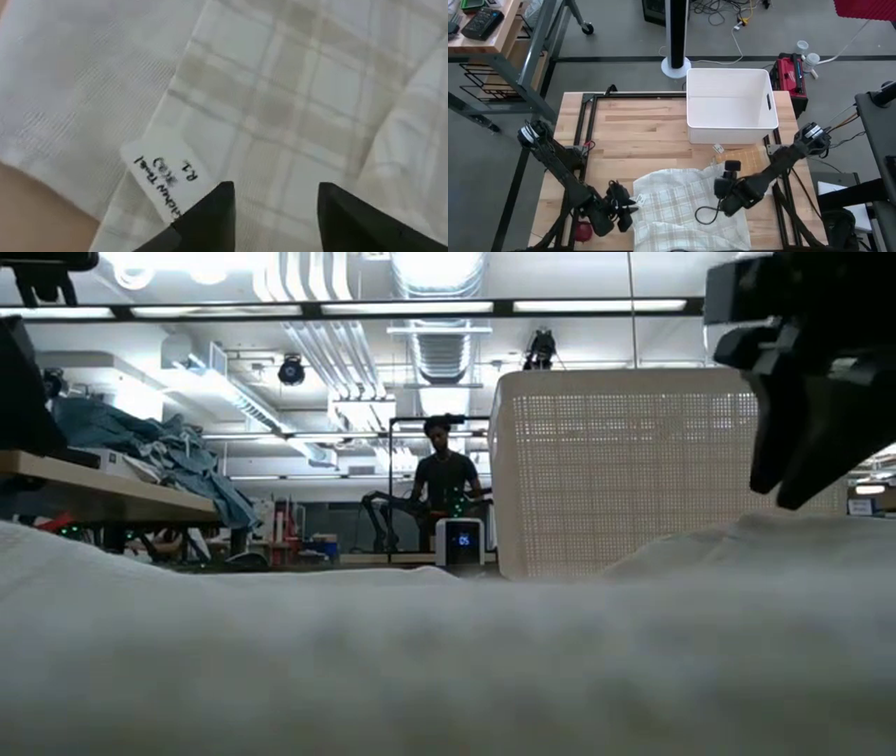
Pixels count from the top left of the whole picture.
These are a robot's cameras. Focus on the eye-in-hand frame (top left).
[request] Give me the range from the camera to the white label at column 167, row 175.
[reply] 0.176 m or so.
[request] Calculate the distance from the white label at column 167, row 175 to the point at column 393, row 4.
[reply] It's about 0.242 m.
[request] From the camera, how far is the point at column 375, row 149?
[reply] I'd say 0.214 m.
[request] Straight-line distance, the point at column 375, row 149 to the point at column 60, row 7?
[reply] Roughly 0.203 m in a straight line.
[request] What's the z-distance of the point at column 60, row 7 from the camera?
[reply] Around 0.193 m.
